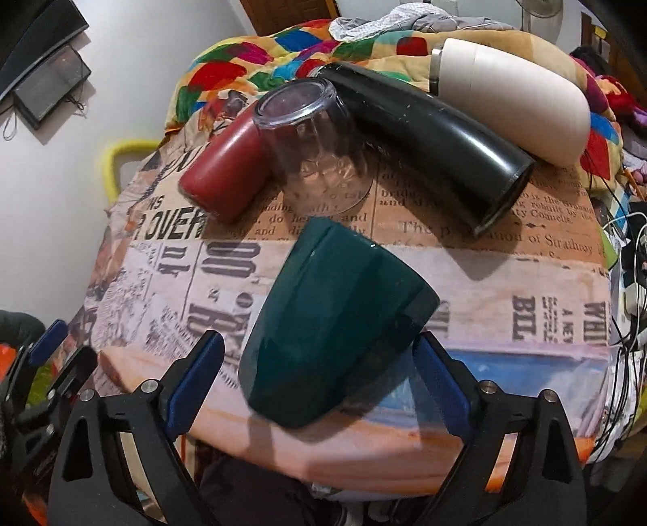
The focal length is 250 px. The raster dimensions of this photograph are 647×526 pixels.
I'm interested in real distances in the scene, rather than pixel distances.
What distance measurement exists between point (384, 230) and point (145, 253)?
26.5 cm

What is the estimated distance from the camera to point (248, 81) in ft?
1.67

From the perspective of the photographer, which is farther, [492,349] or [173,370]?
[492,349]

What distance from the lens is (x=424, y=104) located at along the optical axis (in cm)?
11.8

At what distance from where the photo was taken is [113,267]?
1.245 feet

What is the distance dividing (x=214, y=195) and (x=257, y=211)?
46mm

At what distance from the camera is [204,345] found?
0.09 meters

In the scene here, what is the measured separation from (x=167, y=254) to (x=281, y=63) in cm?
71.6

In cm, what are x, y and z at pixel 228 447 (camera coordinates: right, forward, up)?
(-6.2, 13.7, -12.9)

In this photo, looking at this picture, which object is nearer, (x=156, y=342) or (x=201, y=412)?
(x=201, y=412)

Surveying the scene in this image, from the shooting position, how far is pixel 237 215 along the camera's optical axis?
0.658ft

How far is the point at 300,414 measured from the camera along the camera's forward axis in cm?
10.8

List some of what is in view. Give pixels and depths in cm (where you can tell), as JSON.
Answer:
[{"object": "upside-down clear glass", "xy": [316, 146]}, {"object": "black flask", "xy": [433, 142], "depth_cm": 11.5}, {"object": "red bottle", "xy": [227, 178], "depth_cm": 17.0}, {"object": "dark teal cup", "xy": [336, 324], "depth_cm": 8.2}, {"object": "white flask", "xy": [510, 97]}, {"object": "newspaper-print table", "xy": [506, 283], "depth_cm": 12.3}]

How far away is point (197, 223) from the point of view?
9.12 inches

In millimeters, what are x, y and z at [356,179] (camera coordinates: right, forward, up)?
(29, 166, 61)

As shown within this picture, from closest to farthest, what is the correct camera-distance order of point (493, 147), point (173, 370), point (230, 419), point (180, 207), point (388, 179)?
point (173, 370), point (493, 147), point (230, 419), point (388, 179), point (180, 207)

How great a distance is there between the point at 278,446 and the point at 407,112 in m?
0.22

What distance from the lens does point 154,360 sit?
186 millimetres
